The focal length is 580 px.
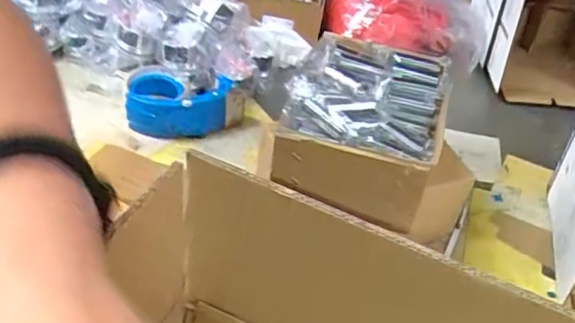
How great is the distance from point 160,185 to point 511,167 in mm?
507

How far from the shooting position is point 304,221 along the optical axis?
1.391 feet

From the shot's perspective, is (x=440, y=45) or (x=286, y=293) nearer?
(x=286, y=293)

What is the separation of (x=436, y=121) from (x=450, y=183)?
7.9 cm

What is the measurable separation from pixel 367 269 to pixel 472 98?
0.56 m

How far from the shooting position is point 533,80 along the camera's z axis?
899mm

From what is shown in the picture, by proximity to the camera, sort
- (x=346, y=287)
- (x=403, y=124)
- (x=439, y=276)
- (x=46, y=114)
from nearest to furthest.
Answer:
(x=46, y=114)
(x=439, y=276)
(x=346, y=287)
(x=403, y=124)

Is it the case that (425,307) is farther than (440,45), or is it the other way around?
(440,45)

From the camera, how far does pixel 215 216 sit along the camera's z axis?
0.47 metres

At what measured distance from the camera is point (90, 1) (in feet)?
2.74

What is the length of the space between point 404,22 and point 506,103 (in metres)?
0.20

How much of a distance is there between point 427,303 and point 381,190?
0.13m

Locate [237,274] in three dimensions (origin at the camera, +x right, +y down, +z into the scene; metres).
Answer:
(-0.043, 0.098, 0.500)

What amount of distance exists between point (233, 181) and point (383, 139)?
0.17 meters

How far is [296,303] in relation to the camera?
0.49m

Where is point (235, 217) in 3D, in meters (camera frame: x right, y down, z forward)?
(-0.041, 0.044, 0.459)

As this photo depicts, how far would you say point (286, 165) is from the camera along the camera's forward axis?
54.4 centimetres

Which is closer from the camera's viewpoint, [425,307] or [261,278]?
[425,307]

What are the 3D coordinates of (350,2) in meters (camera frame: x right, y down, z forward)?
(0.104, -0.260, 0.948)

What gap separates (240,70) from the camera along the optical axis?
2.773ft

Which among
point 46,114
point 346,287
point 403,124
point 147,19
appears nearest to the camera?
point 46,114

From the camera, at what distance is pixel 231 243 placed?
48.1cm

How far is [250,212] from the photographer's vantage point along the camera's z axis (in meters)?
0.45
